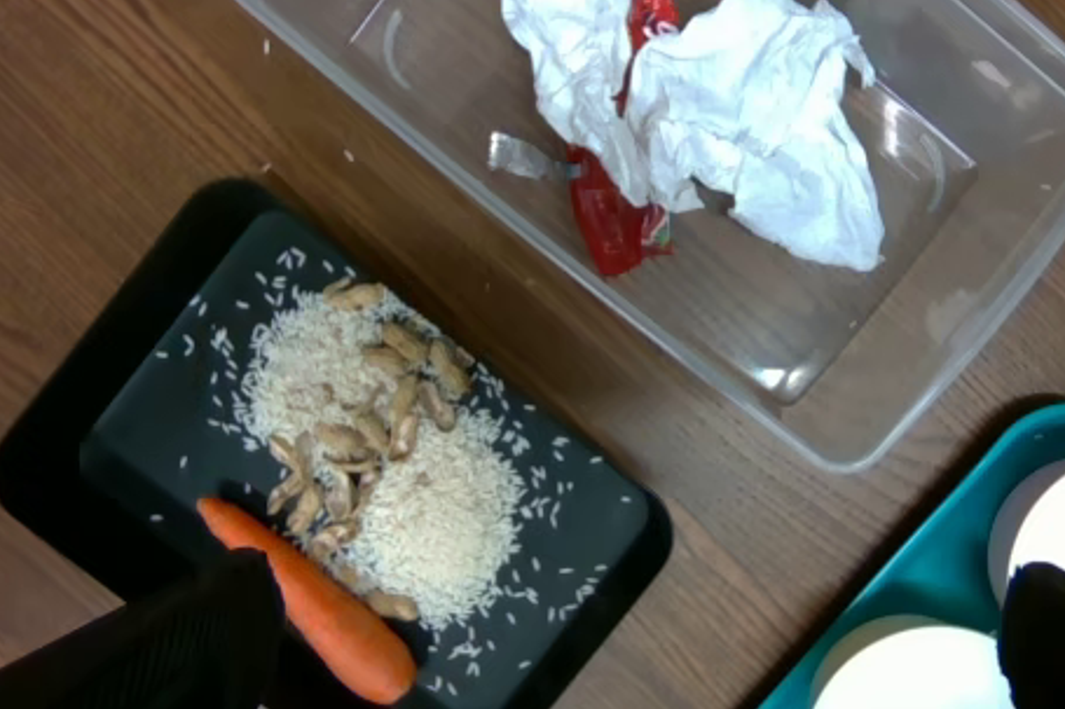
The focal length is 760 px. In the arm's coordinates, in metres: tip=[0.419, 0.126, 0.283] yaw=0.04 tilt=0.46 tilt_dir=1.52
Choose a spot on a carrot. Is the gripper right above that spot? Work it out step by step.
Carrot: at (363, 651)
Where the gripper would land: (614, 389)
Offset right in the picture ≈ -0.117 m
Offset up in the picture ≈ -0.124 m
Picture right, in the arm's axes = (cos(yaw), sin(yaw)) = (cos(0.04), sin(0.04)) = (0.999, 0.040)
Picture up, in the arm's axes = (-sin(yaw), cos(yaw)) = (-0.040, 0.999)
Move = offset right × picture right + offset up × picture up = -0.117 × (0.999, 0.040) + (-0.124) × (-0.040, 0.999) = (-0.112, -0.129) m
Goal = tip + move = (0.419, 0.126) + (-0.112, -0.129) = (0.307, -0.003) m
Distance to move = √((-0.112)² + (-0.129)²) = 0.171 m
Lined up (within 0.02 m)? 0.171 ≥ 0.02, so no
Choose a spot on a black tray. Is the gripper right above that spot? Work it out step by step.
Black tray: at (97, 487)
Where the gripper would land: (614, 389)
Offset right in the picture ≈ -0.255 m
Offset up in the picture ≈ -0.052 m
Picture right, in the arm's axes = (cos(yaw), sin(yaw)) = (cos(0.04), sin(0.04)) = (0.999, 0.040)
Picture up, in the arm's axes = (-sin(yaw), cos(yaw)) = (-0.040, 0.999)
Move = offset right × picture right + offset up × picture up = -0.255 × (0.999, 0.040) + (-0.052) × (-0.040, 0.999) = (-0.253, -0.062) m
Goal = tip + move = (0.419, 0.126) + (-0.253, -0.062) = (0.166, 0.064) m
Distance to move = √((-0.253)² + (-0.062)²) = 0.260 m
Lined up (within 0.02 m)? 0.260 ≥ 0.02, so no
